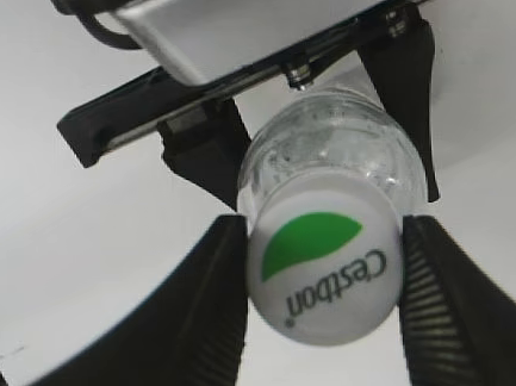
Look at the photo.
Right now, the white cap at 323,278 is 11mm from the gripper tips.
